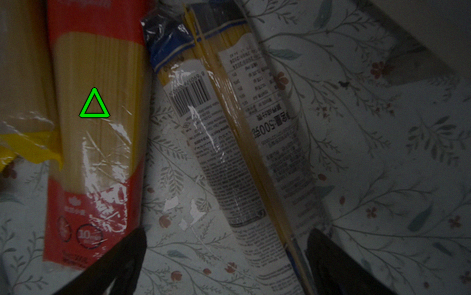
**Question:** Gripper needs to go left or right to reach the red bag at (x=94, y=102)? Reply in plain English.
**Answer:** From what I can see, left.

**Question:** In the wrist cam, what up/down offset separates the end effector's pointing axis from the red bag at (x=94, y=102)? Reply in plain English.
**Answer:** Approximately 58mm up.

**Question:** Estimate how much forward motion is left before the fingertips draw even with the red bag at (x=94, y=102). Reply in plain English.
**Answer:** Roughly 61mm.

